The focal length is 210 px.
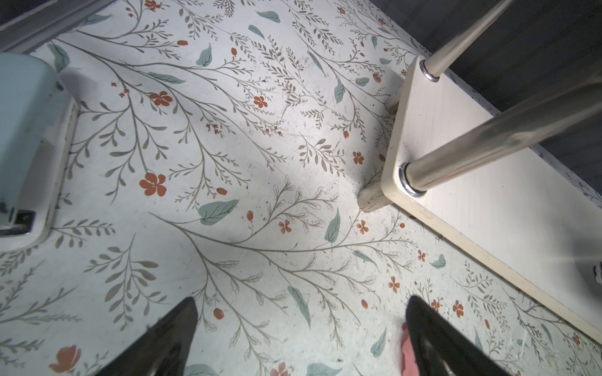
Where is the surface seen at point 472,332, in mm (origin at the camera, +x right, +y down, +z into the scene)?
(192, 152, 237)

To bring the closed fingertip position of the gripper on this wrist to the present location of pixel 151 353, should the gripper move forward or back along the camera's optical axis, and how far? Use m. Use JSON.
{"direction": "back", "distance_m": 0.027}

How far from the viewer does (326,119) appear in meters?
0.257

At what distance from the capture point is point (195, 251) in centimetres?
16.1

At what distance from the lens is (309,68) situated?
0.275m

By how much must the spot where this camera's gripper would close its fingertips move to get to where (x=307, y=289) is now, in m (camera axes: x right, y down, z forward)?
(0.006, 0.031, 0.089)

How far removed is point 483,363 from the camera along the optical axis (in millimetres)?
61

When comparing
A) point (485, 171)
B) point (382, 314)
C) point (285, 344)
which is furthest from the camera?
point (485, 171)

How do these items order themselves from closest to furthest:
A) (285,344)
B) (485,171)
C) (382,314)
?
1. (285,344)
2. (382,314)
3. (485,171)

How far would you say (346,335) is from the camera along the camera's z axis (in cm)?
18.4

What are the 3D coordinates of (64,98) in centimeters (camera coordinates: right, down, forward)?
(-16.0, -5.6, 14.3)

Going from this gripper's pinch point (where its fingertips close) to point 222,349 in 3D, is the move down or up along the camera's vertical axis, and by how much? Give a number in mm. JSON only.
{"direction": "down", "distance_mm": 55}

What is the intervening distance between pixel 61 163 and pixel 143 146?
0.046m

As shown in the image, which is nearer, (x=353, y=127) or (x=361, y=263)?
(x=361, y=263)

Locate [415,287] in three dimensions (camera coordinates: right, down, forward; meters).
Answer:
(0.122, 0.100, 0.228)

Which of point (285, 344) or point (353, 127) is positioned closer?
point (285, 344)

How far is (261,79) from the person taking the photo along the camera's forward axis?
0.239 meters

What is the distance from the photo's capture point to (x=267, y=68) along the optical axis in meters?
0.246

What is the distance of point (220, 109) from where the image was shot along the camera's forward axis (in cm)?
20.7

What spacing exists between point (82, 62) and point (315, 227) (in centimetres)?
23.5

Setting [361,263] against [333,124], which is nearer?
[361,263]

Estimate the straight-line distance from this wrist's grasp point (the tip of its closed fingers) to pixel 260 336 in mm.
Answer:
89

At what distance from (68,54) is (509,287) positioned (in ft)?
1.754

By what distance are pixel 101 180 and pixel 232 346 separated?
0.146 m

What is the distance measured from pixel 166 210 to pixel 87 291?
62mm

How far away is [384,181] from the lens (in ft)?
0.601

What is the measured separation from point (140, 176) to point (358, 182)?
20.7cm
